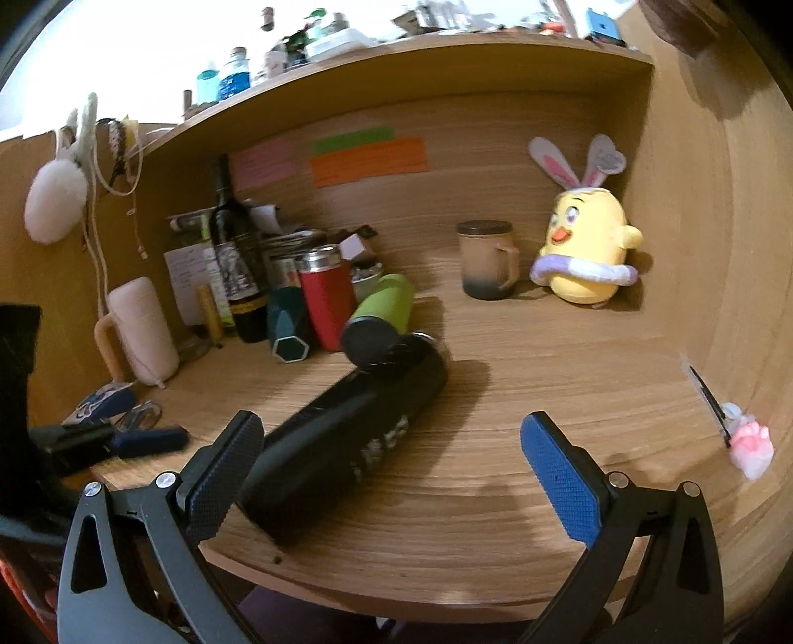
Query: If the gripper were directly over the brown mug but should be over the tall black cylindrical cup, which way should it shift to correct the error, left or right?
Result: left
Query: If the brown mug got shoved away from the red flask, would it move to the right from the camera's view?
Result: yes
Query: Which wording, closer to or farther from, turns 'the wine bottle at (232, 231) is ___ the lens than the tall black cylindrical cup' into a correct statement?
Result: farther from
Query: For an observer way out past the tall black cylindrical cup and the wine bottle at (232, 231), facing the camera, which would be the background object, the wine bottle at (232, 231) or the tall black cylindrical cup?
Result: the tall black cylindrical cup
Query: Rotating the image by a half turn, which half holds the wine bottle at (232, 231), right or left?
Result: right
